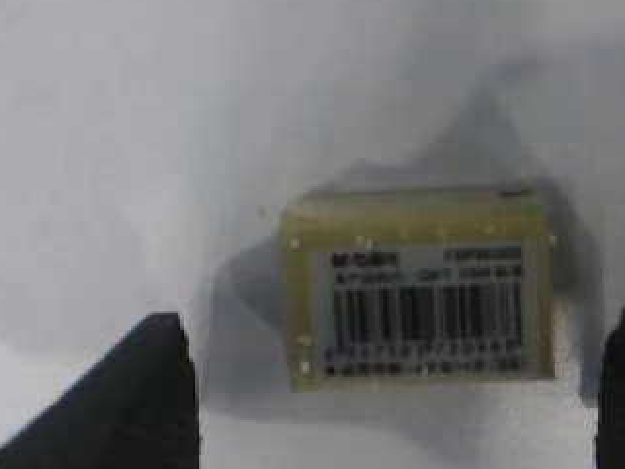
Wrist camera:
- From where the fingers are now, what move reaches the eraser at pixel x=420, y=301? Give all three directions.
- right by 0.1 inches, then up by 0.4 inches, then back by 0.3 inches
